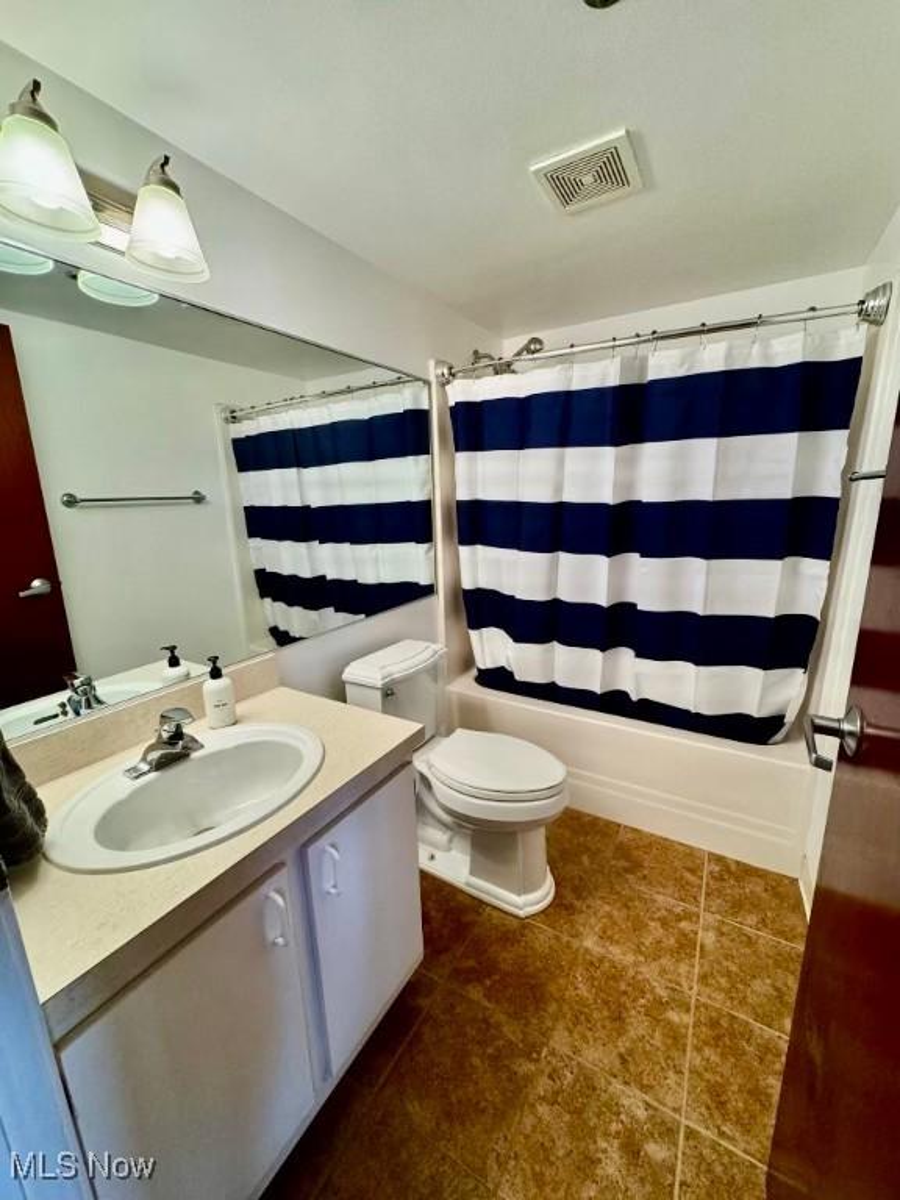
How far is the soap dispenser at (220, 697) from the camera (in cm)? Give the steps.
Opposite edges: (213, 655), (223, 728)
Real span ≈ 17.8 cm
Span in the image = √((223 - 213)² + (728 - 655)²) = 74 px
Focal length ≈ 470 px
Depth = focal length × real span / span in the image = 470 × 17.8 / 74 = 113.1 cm
